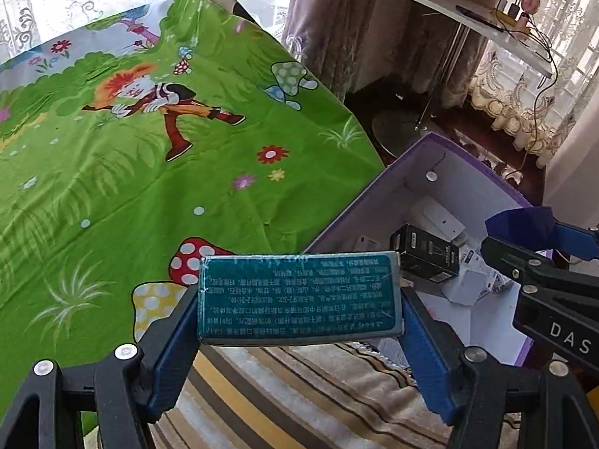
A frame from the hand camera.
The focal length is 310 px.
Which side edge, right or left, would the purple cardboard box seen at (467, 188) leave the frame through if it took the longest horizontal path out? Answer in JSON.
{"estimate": "left"}
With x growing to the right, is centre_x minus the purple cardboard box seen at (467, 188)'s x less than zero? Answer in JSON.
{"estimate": "yes"}
